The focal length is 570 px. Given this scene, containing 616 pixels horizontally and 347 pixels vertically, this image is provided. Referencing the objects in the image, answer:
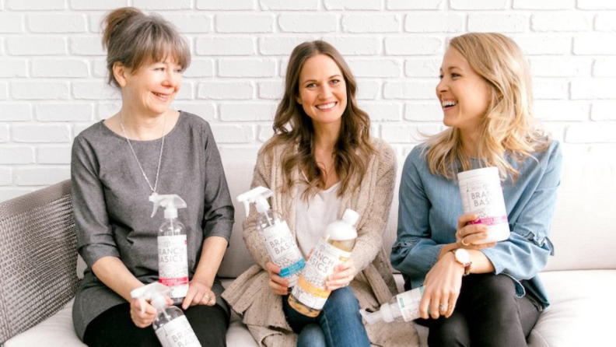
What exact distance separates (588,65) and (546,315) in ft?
3.86

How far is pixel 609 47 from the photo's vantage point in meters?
2.26

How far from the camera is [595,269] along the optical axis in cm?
195

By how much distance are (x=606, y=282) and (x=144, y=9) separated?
192 cm

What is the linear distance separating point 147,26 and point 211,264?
0.69 m

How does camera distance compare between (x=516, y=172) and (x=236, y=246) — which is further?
(x=236, y=246)

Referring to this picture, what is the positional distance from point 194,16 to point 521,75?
129 cm

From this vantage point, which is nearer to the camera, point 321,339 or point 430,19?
point 321,339

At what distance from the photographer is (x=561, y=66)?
227cm

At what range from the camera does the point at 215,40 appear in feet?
7.37

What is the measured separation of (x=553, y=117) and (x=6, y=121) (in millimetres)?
2206

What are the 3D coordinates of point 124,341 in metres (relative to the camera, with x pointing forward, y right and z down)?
(1.41, -0.46, 0.42)

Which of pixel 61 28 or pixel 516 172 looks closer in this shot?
pixel 516 172

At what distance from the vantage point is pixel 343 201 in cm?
168

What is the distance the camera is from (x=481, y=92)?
59.7 inches

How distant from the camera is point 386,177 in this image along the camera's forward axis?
1719 mm

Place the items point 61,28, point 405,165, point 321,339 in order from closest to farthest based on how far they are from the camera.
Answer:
point 321,339
point 405,165
point 61,28

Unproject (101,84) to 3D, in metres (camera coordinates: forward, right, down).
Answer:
(2.27, -0.82, -0.36)

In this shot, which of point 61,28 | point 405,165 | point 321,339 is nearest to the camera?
point 321,339

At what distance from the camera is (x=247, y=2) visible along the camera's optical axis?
2219 millimetres

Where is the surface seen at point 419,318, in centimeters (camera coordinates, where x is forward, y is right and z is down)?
(162, 32, 41)

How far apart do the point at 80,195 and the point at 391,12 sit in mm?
1350

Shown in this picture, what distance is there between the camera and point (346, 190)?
1.70 meters
